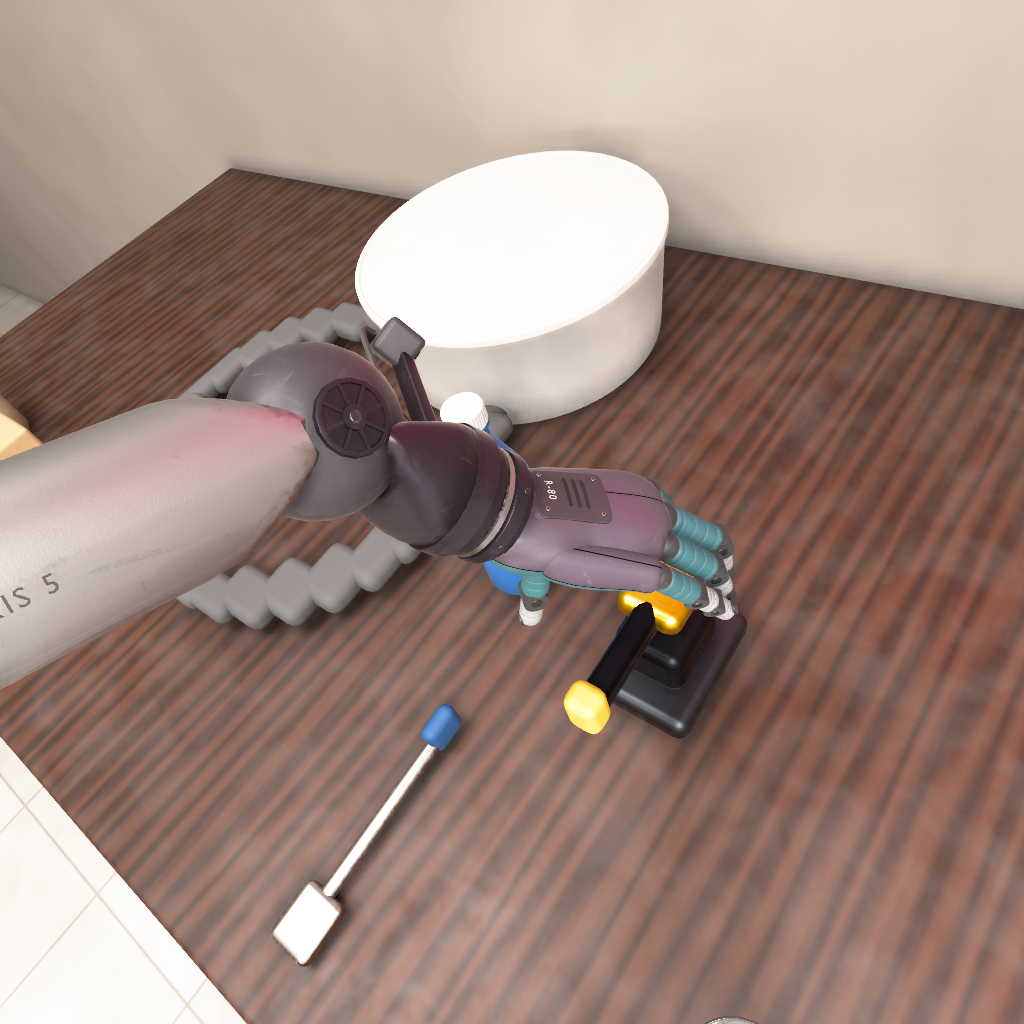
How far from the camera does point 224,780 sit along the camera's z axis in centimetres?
64.3

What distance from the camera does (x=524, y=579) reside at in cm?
44.7

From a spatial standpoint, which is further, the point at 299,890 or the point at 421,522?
the point at 299,890

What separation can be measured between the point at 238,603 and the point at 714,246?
724 millimetres

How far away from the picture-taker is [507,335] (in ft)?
2.328

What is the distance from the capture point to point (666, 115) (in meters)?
0.841

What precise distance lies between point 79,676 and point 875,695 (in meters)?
0.760

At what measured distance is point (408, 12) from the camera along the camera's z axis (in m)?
0.945

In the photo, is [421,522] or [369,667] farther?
[369,667]

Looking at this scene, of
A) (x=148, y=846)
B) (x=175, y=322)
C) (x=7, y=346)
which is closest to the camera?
(x=148, y=846)

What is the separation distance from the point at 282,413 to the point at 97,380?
100.5 centimetres

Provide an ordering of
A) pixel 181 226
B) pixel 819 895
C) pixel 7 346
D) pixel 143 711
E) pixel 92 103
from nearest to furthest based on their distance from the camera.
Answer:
pixel 819 895 < pixel 143 711 < pixel 7 346 < pixel 181 226 < pixel 92 103

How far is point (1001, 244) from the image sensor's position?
73.3 centimetres

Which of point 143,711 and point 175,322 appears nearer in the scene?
point 143,711

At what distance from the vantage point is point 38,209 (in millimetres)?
2366

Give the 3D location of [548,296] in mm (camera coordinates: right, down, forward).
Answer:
(37, -220, 736)

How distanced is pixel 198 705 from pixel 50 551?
21.01 inches

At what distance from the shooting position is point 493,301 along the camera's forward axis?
75.2cm

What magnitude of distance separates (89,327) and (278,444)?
1.161 meters

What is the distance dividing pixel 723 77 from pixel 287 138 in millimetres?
847

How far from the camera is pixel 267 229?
127.2cm

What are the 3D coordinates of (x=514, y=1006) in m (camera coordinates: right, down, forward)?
(0.002, 0.337, 0.491)

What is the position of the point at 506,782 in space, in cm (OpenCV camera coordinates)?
(-0.4, 21.9, 58.4)
